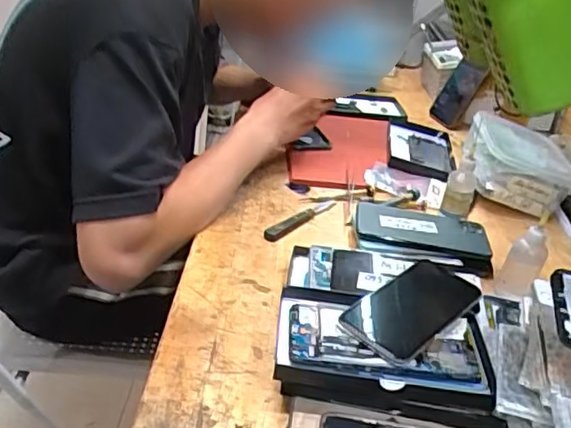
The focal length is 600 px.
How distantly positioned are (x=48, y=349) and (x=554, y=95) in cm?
74.0

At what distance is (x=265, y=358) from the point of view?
0.508m

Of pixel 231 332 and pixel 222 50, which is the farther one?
pixel 222 50

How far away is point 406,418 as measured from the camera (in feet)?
1.530

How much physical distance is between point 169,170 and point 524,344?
37.5 cm

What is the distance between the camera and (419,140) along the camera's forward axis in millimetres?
932

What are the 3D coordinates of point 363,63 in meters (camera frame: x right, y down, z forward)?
(0.157, -0.305, 1.210)

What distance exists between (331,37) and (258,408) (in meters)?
0.822

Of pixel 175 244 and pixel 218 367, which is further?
pixel 175 244

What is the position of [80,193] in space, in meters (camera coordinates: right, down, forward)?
(-0.200, -0.020, 0.589)

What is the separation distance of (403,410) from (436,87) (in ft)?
2.724

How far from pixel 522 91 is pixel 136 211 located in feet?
1.166

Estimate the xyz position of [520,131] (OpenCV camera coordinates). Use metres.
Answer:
(0.347, -0.122, 0.875)

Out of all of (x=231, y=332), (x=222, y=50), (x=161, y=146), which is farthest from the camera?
(x=222, y=50)

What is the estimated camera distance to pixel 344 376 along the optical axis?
0.450 metres

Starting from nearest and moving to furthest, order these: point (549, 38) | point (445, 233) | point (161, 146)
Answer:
point (549, 38), point (161, 146), point (445, 233)

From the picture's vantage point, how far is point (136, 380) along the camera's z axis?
0.850 m

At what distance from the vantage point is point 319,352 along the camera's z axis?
0.467 metres

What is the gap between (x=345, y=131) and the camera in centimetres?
91.2

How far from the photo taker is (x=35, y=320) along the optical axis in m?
0.814

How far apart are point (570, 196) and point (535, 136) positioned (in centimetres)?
12.9

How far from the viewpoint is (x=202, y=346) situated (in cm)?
50.7

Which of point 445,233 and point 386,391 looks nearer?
point 386,391
